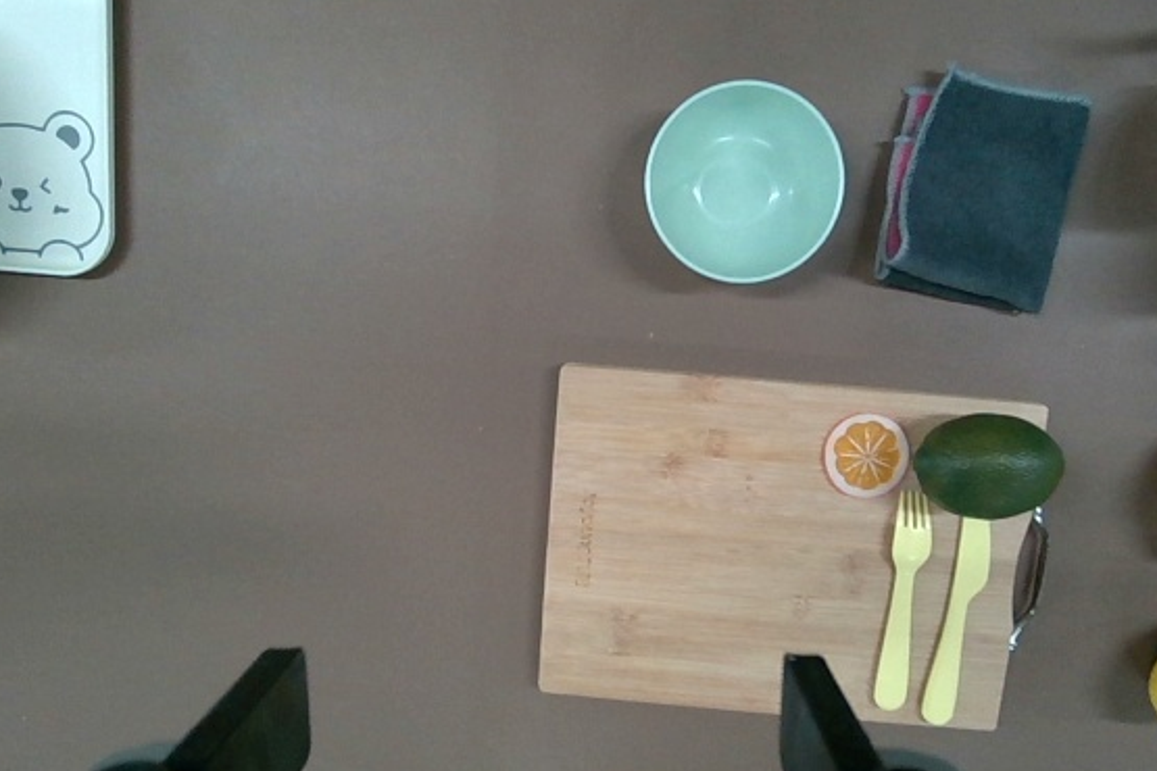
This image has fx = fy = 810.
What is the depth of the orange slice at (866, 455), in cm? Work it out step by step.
True size ~ 5.7 cm
Opposite edges: (866, 413), (866, 496)
Size in pixels = 496 - 413 = 83 px
Distance = focal length * true size / size in pixels = 810 * 5.7 / 83 = 55.6 cm
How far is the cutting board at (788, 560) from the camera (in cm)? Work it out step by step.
True size ~ 23.8 cm
Opposite edges: (776, 711), (803, 383)
Size in pixels = sqrt((803 - 776)**2 + (711 - 383)**2) = 329 px
Distance = focal length * true size / size in pixels = 810 * 23.8 / 329 = 58.6 cm
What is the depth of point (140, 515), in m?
0.591
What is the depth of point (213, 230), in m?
0.562
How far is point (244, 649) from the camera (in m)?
0.601
